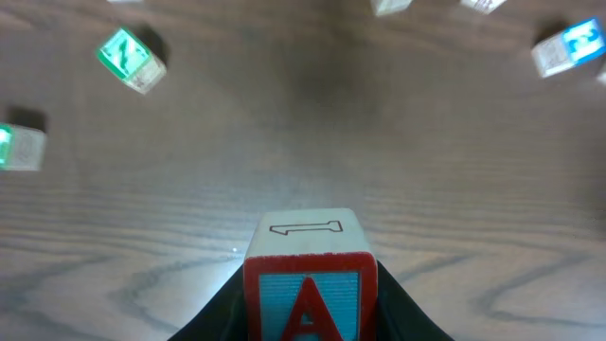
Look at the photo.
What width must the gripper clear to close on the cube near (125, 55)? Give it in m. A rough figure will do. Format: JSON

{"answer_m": 0.03}

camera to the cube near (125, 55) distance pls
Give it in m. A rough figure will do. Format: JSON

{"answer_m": 0.22}

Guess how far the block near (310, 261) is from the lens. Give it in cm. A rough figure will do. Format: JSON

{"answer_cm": 7}

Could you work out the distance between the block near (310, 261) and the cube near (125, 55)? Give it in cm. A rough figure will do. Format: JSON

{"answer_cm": 22}

